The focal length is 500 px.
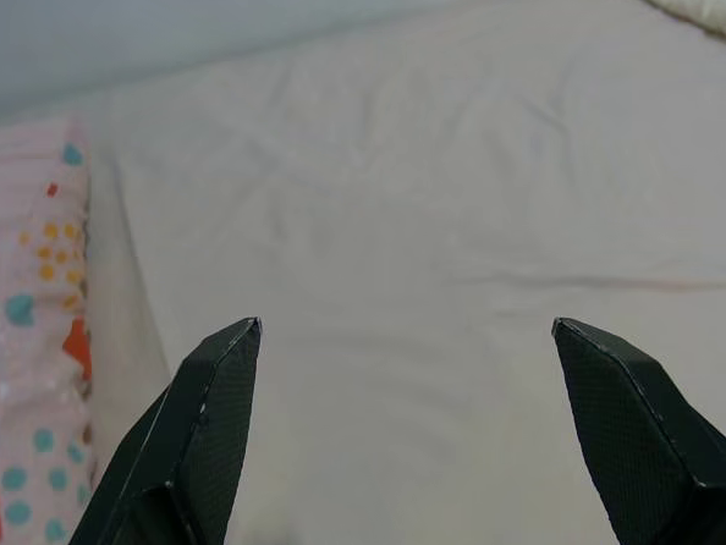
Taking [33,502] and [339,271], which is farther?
[339,271]

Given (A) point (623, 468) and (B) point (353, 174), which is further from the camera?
(B) point (353, 174)

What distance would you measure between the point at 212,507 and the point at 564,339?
7.8 cm

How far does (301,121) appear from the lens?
0.640m

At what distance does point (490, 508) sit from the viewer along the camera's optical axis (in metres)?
0.333

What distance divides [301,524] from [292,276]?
21.6cm

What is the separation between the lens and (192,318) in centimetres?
44.4

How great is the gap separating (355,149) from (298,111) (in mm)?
120

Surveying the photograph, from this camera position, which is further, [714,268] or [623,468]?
[714,268]

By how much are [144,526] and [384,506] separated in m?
0.303

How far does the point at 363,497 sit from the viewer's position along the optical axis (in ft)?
1.121

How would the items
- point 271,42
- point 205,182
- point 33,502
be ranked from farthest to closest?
point 271,42 > point 205,182 > point 33,502

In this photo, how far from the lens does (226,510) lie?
0.083m

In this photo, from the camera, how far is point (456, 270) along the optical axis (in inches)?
18.39

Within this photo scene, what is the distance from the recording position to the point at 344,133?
0.618 metres

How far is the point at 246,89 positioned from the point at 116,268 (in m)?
0.353

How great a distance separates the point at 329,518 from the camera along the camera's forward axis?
334 millimetres

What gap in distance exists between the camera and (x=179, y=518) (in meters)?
0.069

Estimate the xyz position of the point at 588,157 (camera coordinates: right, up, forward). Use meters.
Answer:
(0.261, 0.134, 0.572)

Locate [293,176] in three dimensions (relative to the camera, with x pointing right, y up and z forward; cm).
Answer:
(-7.8, 10.9, 56.3)

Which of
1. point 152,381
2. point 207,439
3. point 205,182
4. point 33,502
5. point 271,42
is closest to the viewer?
point 207,439

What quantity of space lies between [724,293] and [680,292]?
0.039 metres

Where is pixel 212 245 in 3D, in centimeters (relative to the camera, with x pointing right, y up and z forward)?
(-15.1, 2.8, 49.9)
